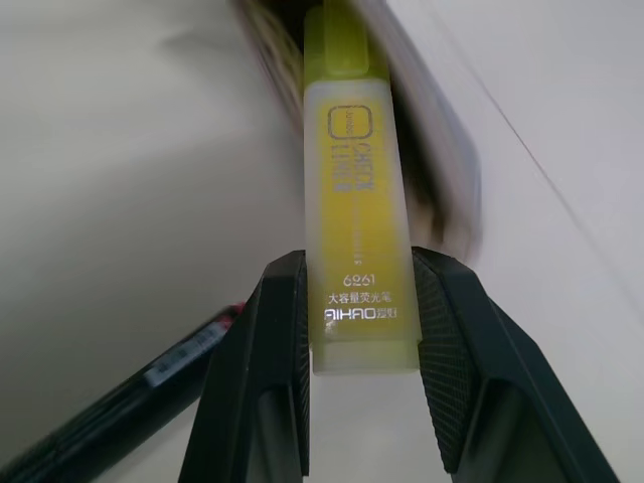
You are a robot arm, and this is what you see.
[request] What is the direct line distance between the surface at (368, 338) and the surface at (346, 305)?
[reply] 0.8 centimetres
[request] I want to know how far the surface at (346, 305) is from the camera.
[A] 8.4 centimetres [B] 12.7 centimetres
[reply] A
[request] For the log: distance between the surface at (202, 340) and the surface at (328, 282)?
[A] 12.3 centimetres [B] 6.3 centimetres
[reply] B
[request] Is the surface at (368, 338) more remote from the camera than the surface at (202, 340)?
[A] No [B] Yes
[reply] A
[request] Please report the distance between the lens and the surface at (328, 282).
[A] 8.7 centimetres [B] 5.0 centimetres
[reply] A
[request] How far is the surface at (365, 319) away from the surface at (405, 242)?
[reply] 2.1 centimetres
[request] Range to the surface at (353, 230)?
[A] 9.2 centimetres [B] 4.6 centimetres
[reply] A
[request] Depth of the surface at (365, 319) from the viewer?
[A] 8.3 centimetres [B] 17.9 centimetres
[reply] A
